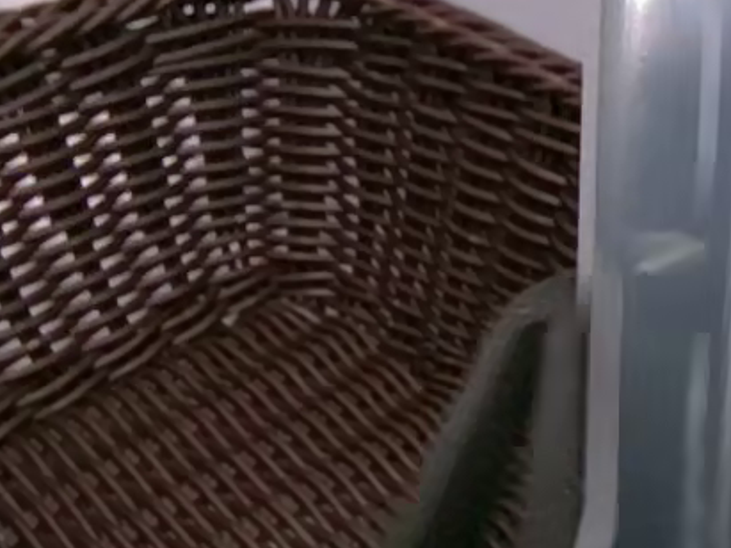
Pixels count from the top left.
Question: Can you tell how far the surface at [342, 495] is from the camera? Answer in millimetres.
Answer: 328

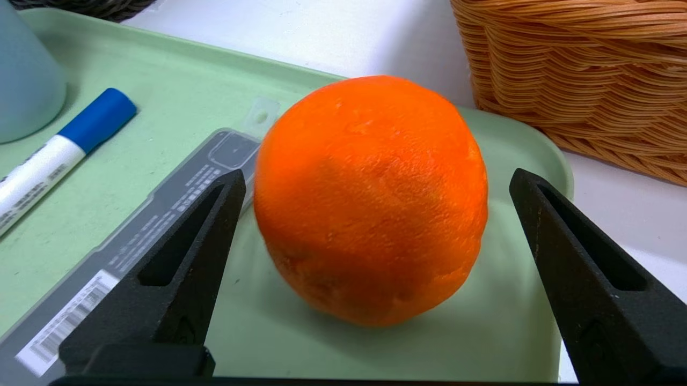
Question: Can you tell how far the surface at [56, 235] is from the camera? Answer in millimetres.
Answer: 159

